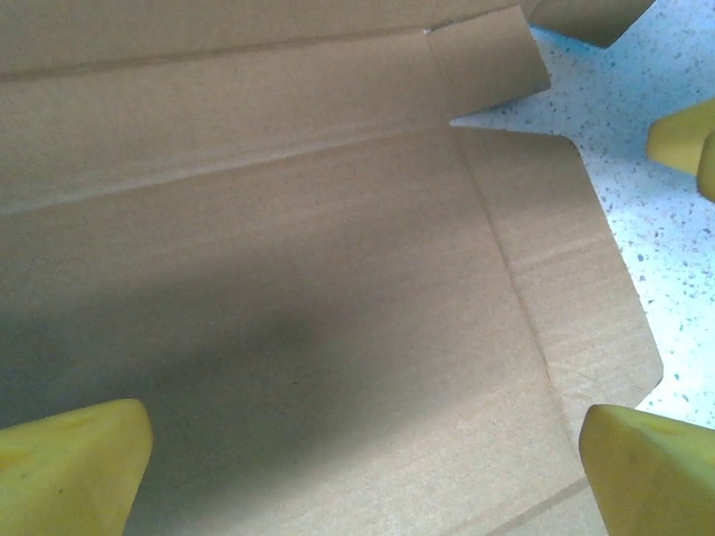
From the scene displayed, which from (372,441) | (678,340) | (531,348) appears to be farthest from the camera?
(678,340)

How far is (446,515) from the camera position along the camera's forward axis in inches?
6.23

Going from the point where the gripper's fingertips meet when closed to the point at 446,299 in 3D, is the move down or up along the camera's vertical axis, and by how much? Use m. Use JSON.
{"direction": "up", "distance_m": 0.021}

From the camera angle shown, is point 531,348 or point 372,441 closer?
point 372,441

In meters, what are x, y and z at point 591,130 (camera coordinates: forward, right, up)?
(0.220, 0.120, 0.070)

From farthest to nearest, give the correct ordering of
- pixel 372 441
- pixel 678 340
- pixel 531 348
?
pixel 678 340, pixel 531 348, pixel 372 441

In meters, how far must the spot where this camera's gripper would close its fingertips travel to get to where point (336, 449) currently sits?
0.07

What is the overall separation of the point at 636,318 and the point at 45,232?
240mm

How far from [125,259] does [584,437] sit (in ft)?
0.48

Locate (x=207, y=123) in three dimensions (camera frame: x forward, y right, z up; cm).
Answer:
(16.8, -5.8, 5.6)

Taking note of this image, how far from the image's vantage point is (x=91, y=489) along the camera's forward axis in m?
0.08

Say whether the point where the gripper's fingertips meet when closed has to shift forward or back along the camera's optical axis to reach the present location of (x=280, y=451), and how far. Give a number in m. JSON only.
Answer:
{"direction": "forward", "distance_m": 0.056}

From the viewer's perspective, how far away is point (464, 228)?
0.19m

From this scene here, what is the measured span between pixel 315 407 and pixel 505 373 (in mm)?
79

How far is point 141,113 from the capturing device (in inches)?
6.38

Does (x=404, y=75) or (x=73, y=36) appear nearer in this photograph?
(x=73, y=36)

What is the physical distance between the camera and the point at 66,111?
15.5cm

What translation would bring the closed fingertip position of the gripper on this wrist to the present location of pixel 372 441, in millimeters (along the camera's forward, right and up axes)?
(64, 4, -29)

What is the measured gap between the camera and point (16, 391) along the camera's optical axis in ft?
0.44

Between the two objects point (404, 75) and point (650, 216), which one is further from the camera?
point (650, 216)

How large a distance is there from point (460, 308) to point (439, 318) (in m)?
0.01

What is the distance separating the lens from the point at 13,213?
0.14m

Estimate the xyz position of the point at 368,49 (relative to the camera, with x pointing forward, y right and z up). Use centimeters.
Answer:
(19.5, 0.5, 9.8)

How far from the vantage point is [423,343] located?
0.17m

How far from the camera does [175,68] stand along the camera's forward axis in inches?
6.68

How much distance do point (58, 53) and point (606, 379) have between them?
25.5cm

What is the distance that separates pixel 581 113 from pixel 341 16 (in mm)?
130
